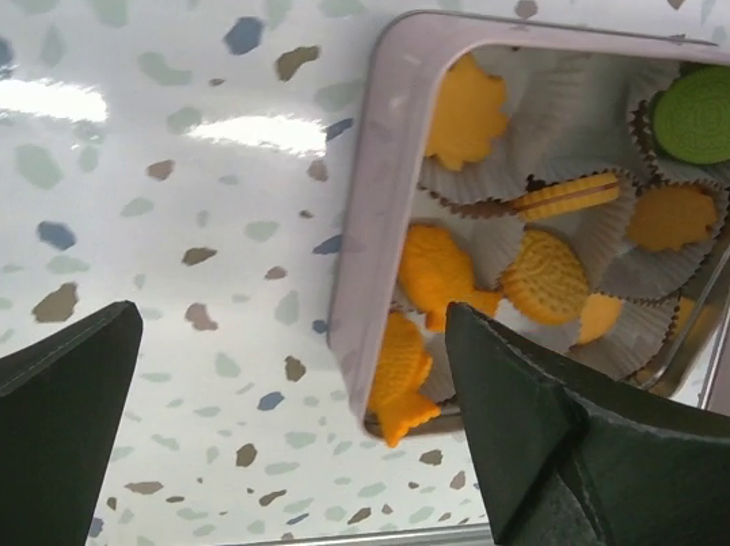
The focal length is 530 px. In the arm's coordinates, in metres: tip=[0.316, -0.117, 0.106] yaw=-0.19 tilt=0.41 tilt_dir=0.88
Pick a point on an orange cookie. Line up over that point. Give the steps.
Orange cookie: pixel (468, 119)
Where the gripper would land: (253, 182)
Offset right in the image ≈ 0.085 m
Offset up in the image ≈ 0.031 m
Image right, in the arm's axes = (cos(yaw), sin(yaw)) = (cos(-0.19), sin(-0.19)) = (0.982, -0.189)
Image up, in the arm's axes = (-sin(yaw), cos(yaw)) = (0.189, 0.982)
Move = offset right × image right + offset up × image up = 0.085 × (0.982, -0.189) + 0.031 × (0.189, 0.982) = (0.089, 0.014) m
New position = tip + move = (0.316, -0.117) + (0.089, 0.014) = (0.405, -0.103) m
Length of the move = √(0.089² + 0.014²) = 0.090 m
Lined up already (within 0.02 m)? 0.090 ≥ 0.02, so no
